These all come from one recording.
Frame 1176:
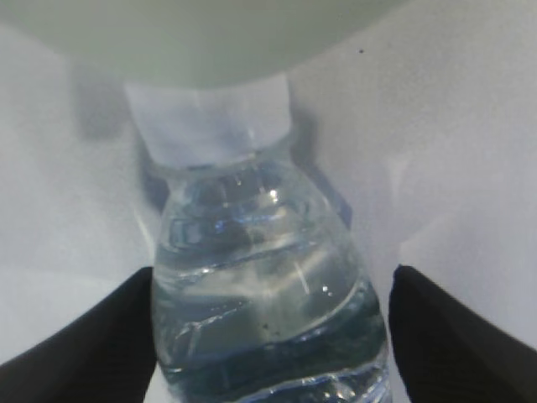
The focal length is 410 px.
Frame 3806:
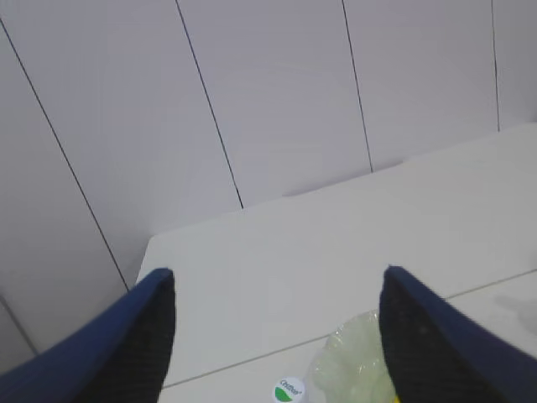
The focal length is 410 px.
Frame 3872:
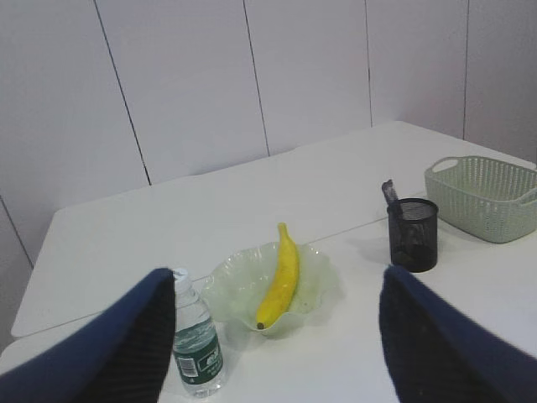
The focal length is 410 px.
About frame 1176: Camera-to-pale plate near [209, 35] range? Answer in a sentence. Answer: The pale plate near [209, 35] has a depth from the camera of 4.2 in.
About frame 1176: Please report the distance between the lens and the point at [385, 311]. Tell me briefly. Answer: The depth of the point at [385, 311] is 6.0 in.
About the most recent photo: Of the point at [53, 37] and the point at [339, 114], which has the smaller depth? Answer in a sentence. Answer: The point at [53, 37] and the point at [339, 114] differ in depth, and the closer of them is the point at [53, 37].
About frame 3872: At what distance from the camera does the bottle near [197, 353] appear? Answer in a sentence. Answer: The distance from the camera to the bottle near [197, 353] is 20.1 in.
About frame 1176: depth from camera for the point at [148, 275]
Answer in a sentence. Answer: The distance between the lens and the point at [148, 275] is 4.4 in.
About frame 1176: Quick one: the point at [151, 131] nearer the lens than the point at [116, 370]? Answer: No
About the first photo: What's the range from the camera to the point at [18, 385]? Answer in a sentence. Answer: The point at [18, 385] appears at a camera distance of 2.6 in.
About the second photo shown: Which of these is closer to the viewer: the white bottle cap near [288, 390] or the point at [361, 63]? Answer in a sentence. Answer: Comparing the white bottle cap near [288, 390] with the point at [361, 63], the nearer to the camera is the white bottle cap near [288, 390].
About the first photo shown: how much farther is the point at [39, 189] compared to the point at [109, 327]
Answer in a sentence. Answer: The point at [39, 189] is more remote from the camera than the point at [109, 327] by 1.3 in.
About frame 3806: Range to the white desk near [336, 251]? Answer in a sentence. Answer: The camera is separated from the white desk near [336, 251] by 34.9 in.
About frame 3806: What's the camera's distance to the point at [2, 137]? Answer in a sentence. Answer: The camera sees the point at [2, 137] at a depth of 40.8 in.
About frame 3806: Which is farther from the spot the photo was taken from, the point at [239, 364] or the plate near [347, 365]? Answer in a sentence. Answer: Between the plate near [347, 365] and the point at [239, 364], the one that lies farther from the camera is the point at [239, 364].
